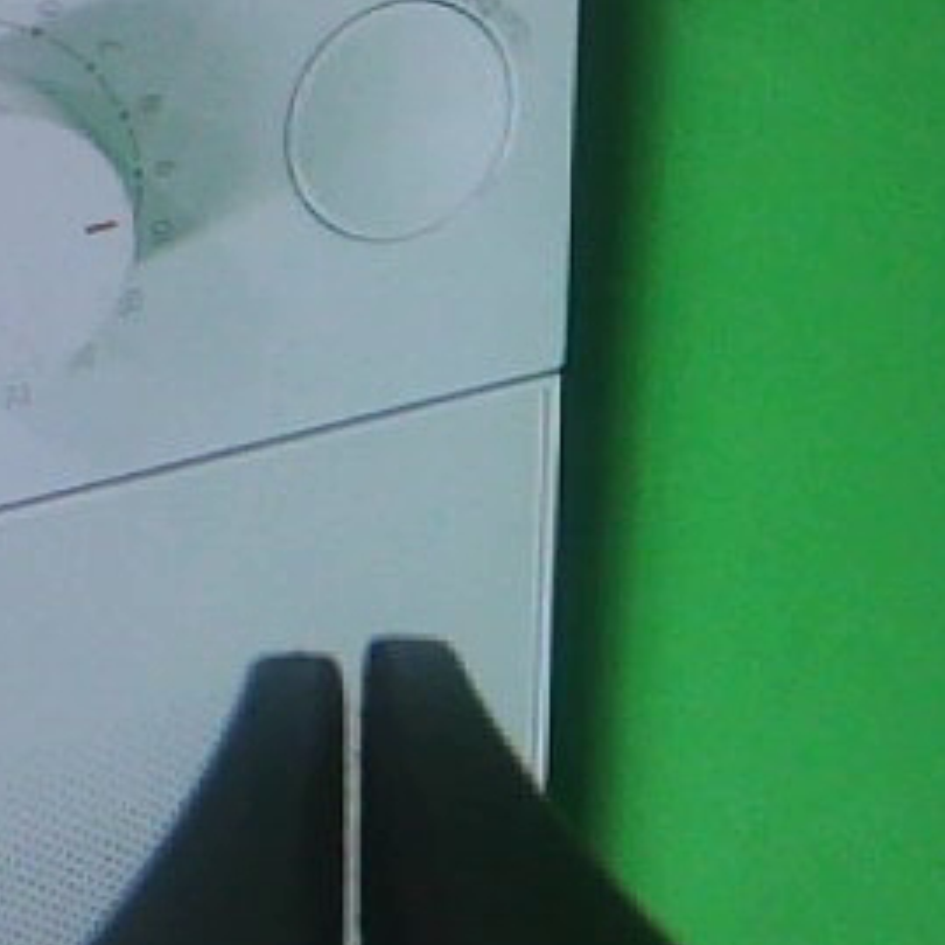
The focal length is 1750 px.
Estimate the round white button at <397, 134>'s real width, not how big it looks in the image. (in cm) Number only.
3.2

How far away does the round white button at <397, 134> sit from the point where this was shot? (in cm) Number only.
23.3

